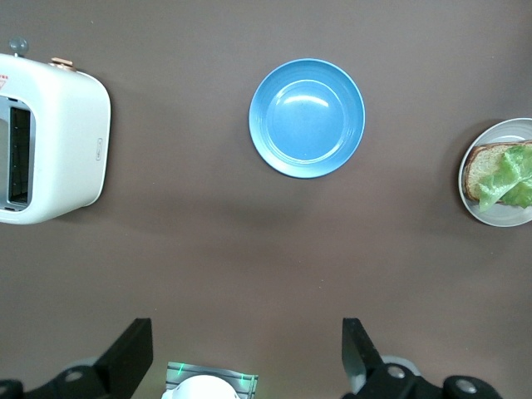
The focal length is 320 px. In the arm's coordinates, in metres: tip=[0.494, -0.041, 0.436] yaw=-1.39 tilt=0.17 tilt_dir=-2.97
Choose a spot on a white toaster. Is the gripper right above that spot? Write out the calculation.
White toaster: pixel (54, 105)
Where the gripper would land: (263, 174)
Gap right in the picture ≈ -0.269 m
Gap up in the picture ≈ 0.123 m
Picture right, in the arm's axes = (cos(yaw), sin(yaw)) = (cos(-1.39), sin(-1.39)) = (0.180, -0.984)
Picture up, in the arm's axes = (-sin(yaw), cos(yaw)) = (0.984, 0.180)
Move = gap right * picture right + gap up * picture up = -0.269 * (0.180, -0.984) + 0.123 * (0.984, 0.180) = (0.073, 0.287) m
Target = tip + move = (0.494, -0.041) + (0.073, 0.287) = (0.567, 0.246) m
Distance to move = sqrt(0.073^2 + 0.287^2) = 0.296 m
Lined up (within 0.02 m)? 0.296 >= 0.02, so no
